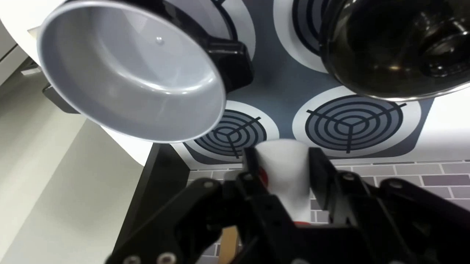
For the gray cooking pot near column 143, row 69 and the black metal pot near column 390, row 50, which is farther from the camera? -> gray cooking pot
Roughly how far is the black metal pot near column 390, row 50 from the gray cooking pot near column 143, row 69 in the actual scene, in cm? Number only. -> 19.7
